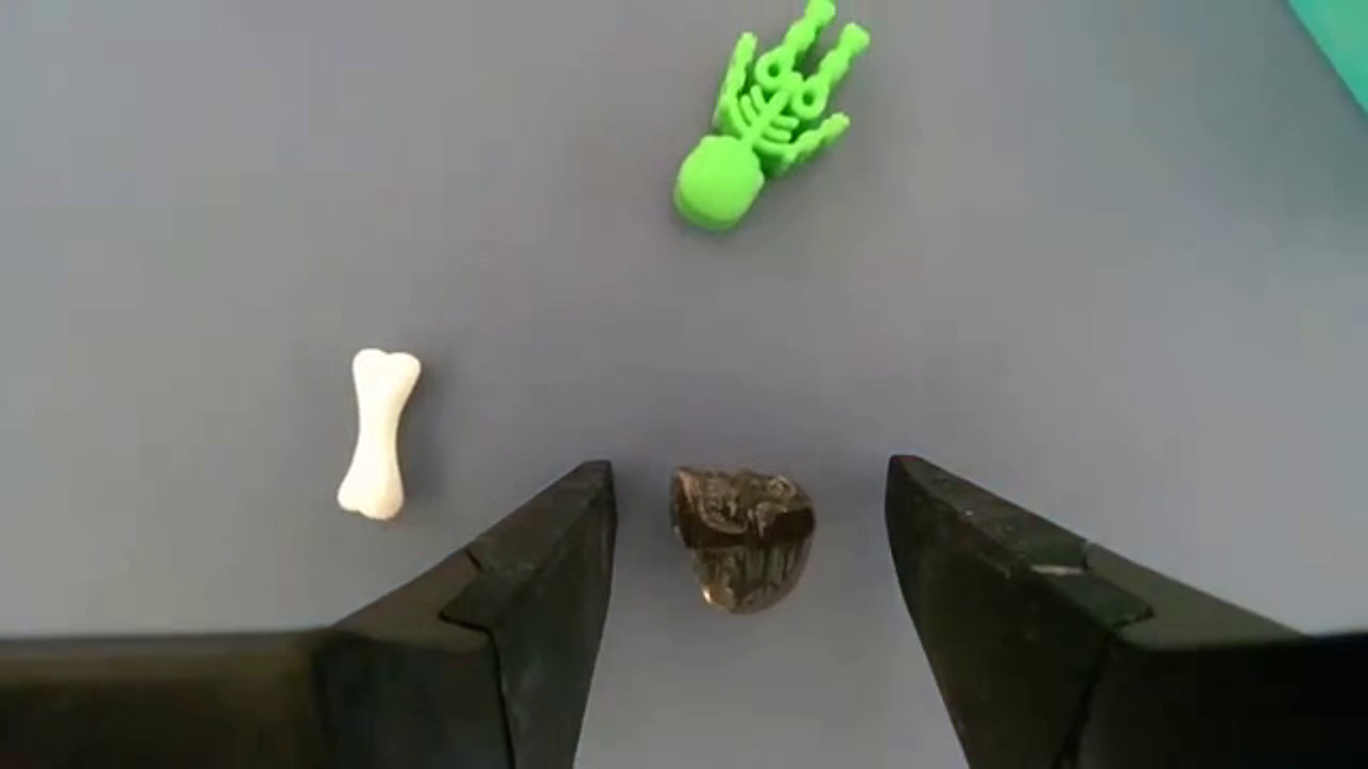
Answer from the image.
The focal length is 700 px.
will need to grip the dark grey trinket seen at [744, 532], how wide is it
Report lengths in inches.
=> 0.7 inches
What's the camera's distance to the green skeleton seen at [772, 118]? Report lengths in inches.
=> 3.8 inches
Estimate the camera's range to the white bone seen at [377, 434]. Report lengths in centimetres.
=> 10.2 centimetres
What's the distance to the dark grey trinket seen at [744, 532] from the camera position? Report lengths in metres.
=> 0.098 metres
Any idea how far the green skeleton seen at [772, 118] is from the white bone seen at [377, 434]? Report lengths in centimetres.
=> 7.3 centimetres
